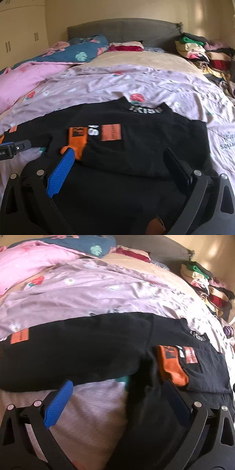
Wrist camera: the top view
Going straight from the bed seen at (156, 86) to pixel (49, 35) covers 287.9 cm.
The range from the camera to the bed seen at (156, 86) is 45.5 cm.
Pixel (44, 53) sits 73.1 cm from the camera.
